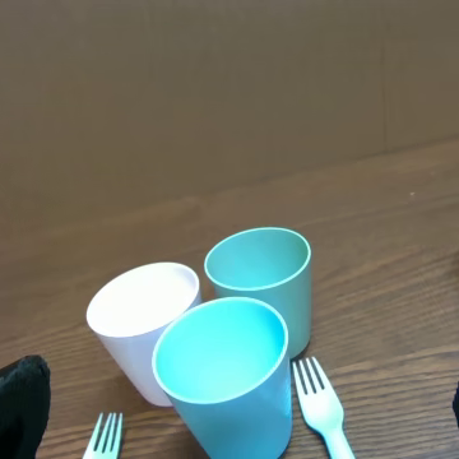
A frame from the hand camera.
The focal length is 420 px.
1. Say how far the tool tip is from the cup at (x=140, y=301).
From the end effector fingertips to the cup at (x=140, y=301) it is 223 millimeters.
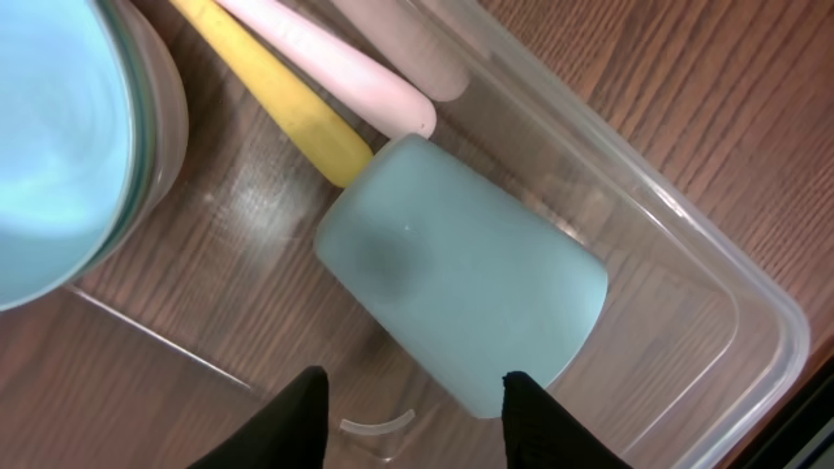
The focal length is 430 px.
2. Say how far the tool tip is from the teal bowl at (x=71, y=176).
From the end effector fingertips to the teal bowl at (x=71, y=176) it is 157 millimeters.
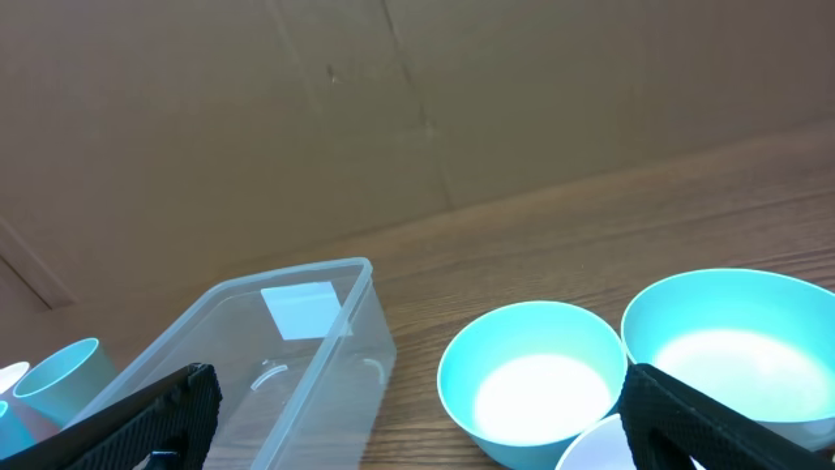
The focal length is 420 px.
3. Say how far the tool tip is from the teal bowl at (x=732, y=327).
From the end effector fingertips to the teal bowl at (x=732, y=327) it is 297 millimeters.
